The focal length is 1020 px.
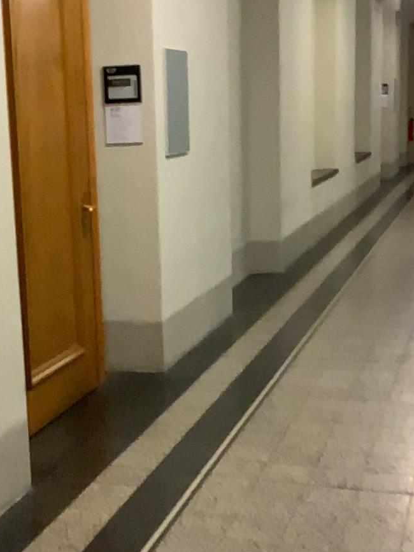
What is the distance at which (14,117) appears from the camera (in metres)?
4.64

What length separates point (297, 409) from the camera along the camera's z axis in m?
5.01

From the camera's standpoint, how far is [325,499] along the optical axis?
395 cm

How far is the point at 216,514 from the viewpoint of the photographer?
3832mm

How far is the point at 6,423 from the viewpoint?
3.91 metres
